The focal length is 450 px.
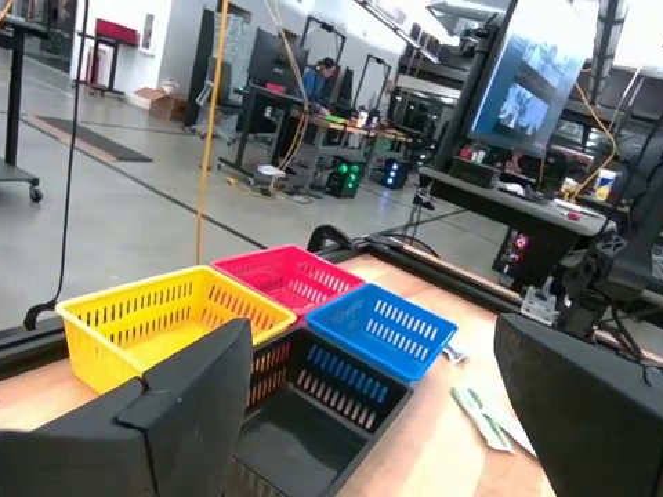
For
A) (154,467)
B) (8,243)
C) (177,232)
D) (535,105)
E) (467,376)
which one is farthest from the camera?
(177,232)

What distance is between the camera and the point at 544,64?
1.220m

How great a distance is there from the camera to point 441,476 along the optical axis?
1.114 feet

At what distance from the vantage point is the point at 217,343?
0.089m

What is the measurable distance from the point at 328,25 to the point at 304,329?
13.776 feet

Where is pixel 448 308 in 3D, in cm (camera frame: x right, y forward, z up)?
(17.8, 68.3, -9.2)

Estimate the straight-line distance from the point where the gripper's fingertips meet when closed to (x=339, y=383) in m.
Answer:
0.277

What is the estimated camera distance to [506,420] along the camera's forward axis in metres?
0.432

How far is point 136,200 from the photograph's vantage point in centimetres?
280.9

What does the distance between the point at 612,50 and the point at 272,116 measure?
266.4cm

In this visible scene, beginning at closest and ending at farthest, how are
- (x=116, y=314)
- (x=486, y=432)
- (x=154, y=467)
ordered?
(x=154, y=467) → (x=116, y=314) → (x=486, y=432)

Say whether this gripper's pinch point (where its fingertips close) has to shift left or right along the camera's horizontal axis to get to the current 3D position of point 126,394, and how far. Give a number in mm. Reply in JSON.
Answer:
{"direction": "left", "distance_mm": 41}

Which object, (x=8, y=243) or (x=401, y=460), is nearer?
(x=401, y=460)

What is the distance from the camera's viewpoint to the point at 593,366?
7.5 cm

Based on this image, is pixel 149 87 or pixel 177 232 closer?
pixel 177 232

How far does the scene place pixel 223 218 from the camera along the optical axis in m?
2.961

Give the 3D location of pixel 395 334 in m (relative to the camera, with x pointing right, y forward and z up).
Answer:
(0.072, 0.502, -0.097)

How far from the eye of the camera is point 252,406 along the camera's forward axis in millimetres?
349

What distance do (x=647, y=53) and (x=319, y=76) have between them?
8.248 feet

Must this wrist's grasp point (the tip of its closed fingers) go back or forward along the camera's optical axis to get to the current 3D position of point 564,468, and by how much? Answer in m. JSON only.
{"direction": "back", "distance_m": 0.030}

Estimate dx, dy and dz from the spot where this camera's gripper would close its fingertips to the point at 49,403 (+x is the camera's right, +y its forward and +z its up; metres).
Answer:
(-0.196, 0.180, -0.082)

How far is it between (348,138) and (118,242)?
2722 mm

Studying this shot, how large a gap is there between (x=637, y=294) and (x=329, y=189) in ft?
12.400

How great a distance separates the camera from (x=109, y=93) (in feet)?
16.473

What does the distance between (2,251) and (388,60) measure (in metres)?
3.657

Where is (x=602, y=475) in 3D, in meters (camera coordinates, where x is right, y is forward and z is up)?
(0.043, 0.070, -0.036)

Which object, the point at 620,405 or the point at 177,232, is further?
the point at 177,232
